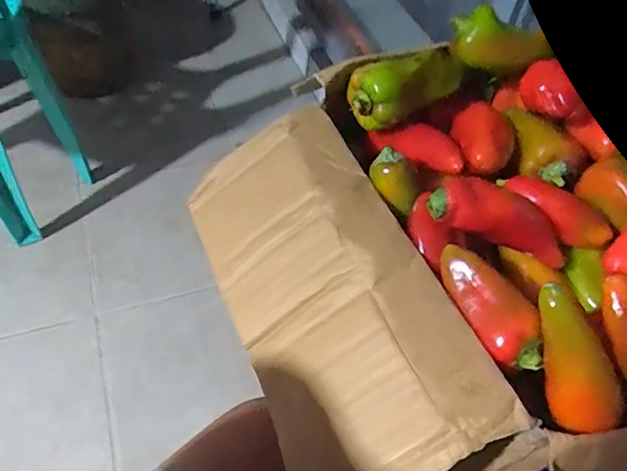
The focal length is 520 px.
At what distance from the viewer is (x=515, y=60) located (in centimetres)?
38.0

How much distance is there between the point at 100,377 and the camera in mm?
1024

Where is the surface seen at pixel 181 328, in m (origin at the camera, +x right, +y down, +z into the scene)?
(-0.273, 0.193, 1.089)

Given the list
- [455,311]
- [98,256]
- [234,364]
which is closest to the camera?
[455,311]

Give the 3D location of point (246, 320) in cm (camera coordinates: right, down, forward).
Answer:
(-4.2, 5.3, 32.6)

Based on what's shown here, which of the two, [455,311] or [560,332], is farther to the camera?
[455,311]

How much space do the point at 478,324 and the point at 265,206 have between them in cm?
15.3

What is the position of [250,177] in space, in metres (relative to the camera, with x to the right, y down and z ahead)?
(-0.043, -0.039, 0.358)

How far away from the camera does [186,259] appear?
118.2cm

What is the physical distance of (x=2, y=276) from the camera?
43.52 inches

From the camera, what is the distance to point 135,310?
1.113 metres

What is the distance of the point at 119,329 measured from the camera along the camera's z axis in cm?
108.4

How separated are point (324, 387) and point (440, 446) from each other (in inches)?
2.66

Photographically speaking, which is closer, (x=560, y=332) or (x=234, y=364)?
(x=560, y=332)

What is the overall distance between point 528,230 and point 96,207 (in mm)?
1125

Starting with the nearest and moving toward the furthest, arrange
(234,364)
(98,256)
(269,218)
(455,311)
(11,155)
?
(455,311), (269,218), (234,364), (98,256), (11,155)

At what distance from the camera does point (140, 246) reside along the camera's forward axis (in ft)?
3.864

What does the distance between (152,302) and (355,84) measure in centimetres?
87.7

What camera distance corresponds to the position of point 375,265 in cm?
29.5

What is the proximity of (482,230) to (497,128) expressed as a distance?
107 millimetres

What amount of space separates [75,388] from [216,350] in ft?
0.894

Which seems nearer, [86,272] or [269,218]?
[269,218]

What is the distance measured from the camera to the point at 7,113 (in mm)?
1503
